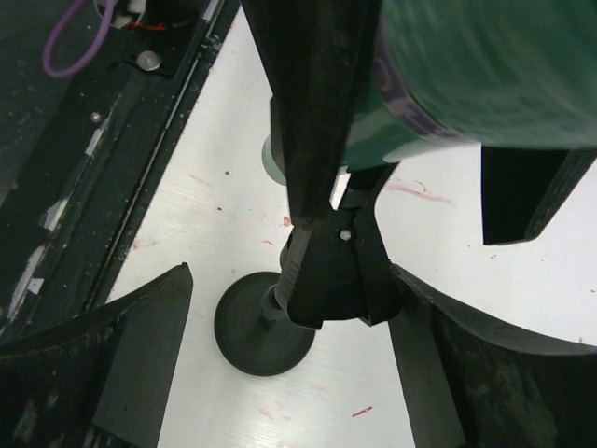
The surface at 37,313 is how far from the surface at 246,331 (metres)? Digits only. 0.216
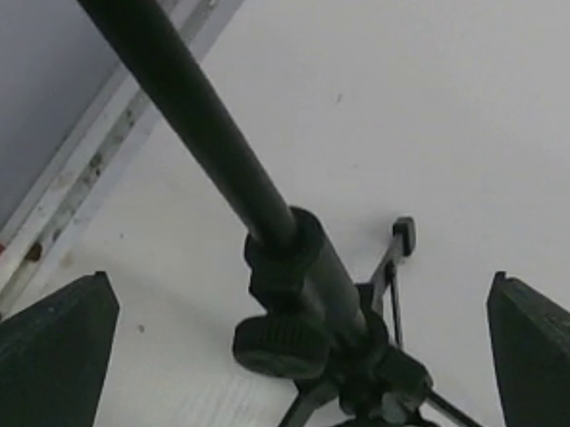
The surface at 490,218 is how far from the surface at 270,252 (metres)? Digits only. 0.218
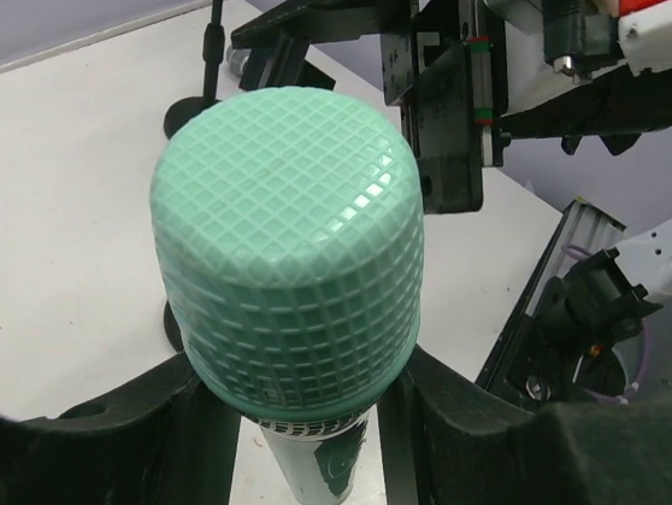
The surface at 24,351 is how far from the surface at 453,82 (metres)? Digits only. 0.430
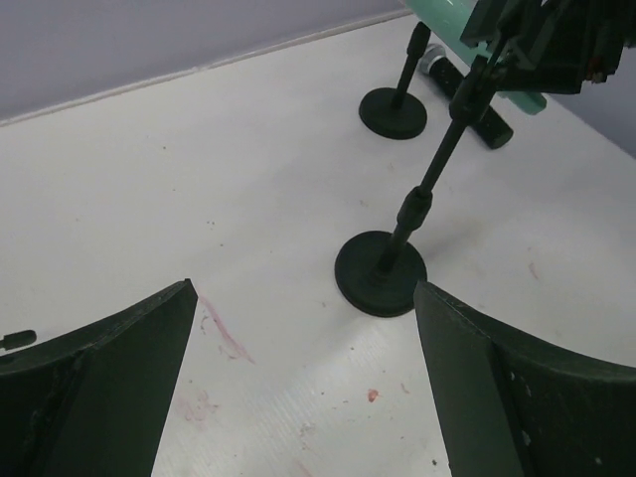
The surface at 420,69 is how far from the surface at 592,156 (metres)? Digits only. 0.324
